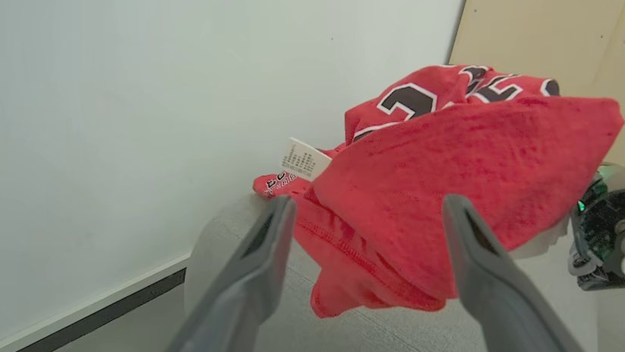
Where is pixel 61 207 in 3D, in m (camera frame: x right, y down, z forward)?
(-0.385, 0.048, 0.609)

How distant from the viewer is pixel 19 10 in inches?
19.11

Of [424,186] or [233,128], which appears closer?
[424,186]

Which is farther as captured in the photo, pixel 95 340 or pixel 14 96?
pixel 95 340

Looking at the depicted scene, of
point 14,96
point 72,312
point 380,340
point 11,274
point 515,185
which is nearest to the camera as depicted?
point 515,185

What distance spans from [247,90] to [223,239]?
39.3cm

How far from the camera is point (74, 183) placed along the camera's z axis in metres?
0.614

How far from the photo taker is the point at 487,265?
7.5cm

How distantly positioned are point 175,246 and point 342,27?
0.680 m

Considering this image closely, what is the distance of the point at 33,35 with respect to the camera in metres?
0.506

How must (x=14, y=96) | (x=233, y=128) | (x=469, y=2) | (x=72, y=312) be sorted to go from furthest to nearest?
(x=469, y=2) > (x=233, y=128) > (x=72, y=312) > (x=14, y=96)

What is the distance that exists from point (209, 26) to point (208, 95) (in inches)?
5.03

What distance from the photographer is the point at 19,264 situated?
589mm

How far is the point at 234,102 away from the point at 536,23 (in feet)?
3.522

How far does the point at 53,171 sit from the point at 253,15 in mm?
445

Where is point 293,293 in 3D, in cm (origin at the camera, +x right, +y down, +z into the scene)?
(-2.2, 14.5, 46.1)

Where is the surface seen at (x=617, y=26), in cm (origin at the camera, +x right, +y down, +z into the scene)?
(96.4, -47.5, 103.9)

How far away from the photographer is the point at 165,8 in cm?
62.3

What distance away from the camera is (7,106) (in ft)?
1.682

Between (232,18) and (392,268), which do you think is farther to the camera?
(232,18)

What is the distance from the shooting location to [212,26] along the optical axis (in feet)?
2.295

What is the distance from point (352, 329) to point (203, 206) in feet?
1.694

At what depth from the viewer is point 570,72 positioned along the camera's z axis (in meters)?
1.148
